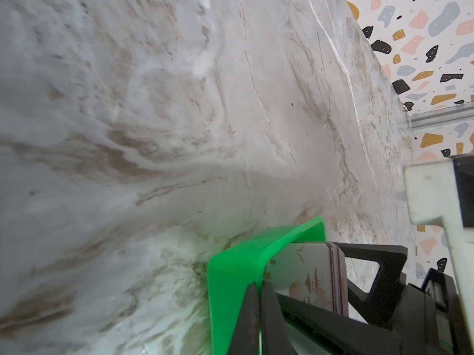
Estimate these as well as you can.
Measured at the fingertips, my distance to the cards located at (309, 271) is 56mm.
